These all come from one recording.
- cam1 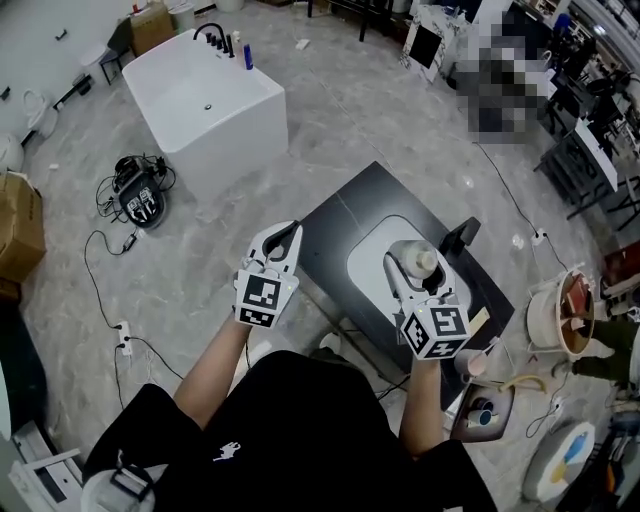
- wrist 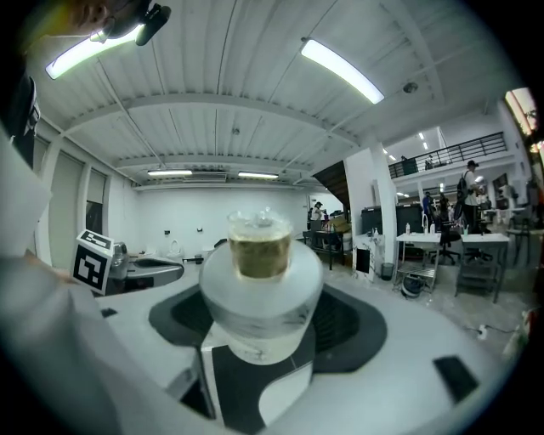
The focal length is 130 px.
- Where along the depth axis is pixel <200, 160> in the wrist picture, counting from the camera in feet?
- Pixel <200, 160> in the wrist picture lies at roughly 8.8ft from the camera.
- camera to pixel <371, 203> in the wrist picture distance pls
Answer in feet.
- Pixel <371, 203> in the wrist picture appears at a camera distance of 10.0ft.
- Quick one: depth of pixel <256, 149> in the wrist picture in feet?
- Measured from the camera, pixel <256, 149> in the wrist picture is 9.1ft away.
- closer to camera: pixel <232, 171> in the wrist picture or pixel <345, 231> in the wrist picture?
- Of pixel <232, 171> in the wrist picture and pixel <345, 231> in the wrist picture, the camera is closer to pixel <345, 231> in the wrist picture.
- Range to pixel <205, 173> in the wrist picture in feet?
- The camera is separated from pixel <205, 173> in the wrist picture by 10.8ft.
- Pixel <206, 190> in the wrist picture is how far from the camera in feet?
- Pixel <206, 190> in the wrist picture appears at a camera distance of 13.7ft.
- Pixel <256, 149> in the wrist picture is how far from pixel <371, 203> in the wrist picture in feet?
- Going straight from pixel <371, 203> in the wrist picture to pixel <256, 149> in the wrist picture covers 11.2ft.
